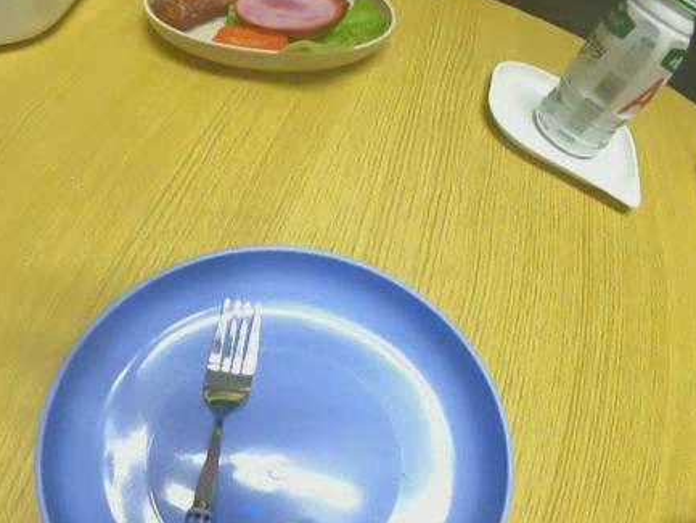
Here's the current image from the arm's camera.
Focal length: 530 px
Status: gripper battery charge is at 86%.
distance from camera to the fork seen at (206, 493) (meters)? Leave out the unit. Answer: 0.186
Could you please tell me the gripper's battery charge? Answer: The gripper's battery charge is 86%.
Depth estimate for the bottle seen at (618, 68), please. (in meters) Leave out the unit. Answer: 0.312
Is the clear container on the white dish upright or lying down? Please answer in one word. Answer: Upright
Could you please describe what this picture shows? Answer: A wooden table holds a blue plate with a fork on it, a clear container with green and red markings on a small white dish, and a light-coloured dish of food.
So how far away from us is the spot at (169, 181) in this picture (meters)? Leave out the unit. Answer: 0.302
